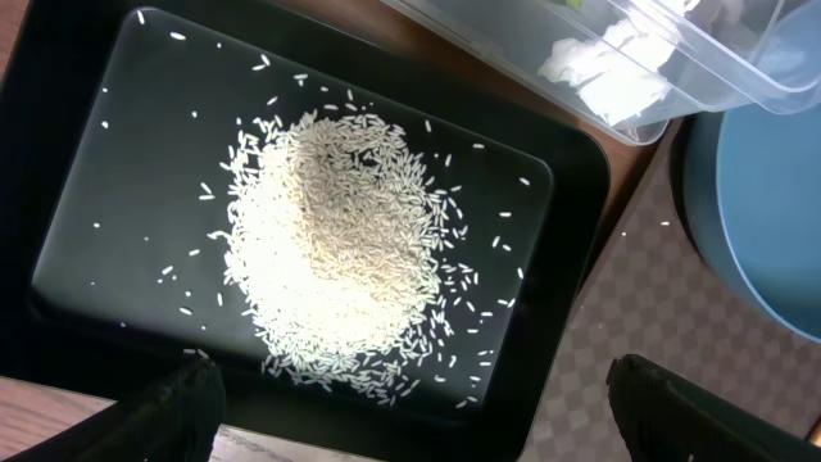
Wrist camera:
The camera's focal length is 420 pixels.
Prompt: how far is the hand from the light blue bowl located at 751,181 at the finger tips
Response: About 29.7 centimetres.

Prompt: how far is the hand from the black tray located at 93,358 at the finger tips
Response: About 19.1 centimetres.

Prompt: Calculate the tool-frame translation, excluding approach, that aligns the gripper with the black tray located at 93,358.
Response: Left: 15.6 centimetres, down: 7.2 centimetres.

